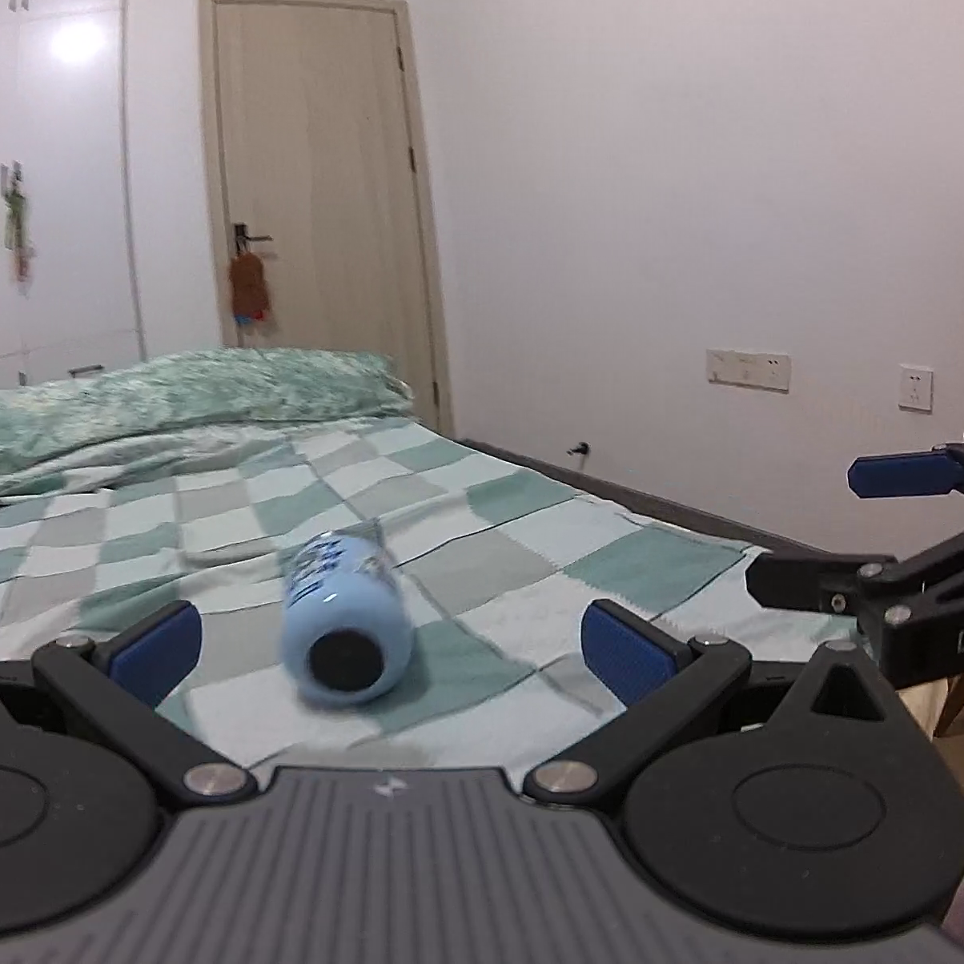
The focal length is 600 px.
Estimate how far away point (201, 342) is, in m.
2.080
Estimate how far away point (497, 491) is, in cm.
61.5
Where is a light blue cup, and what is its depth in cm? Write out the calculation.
Pixel: (346, 618)
Edge pixels: (281, 635), (404, 602)
Apparent size = √((404 - 281)² + (635 - 602)²) = 127 px
Physical size ≈ 7.5 cm
Distance = focal length · physical size / apparent size = 600 · 7.5 / 127 = 35.4 cm
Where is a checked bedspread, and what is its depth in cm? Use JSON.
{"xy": [92, 556], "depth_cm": 60.5}
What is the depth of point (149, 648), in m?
0.109
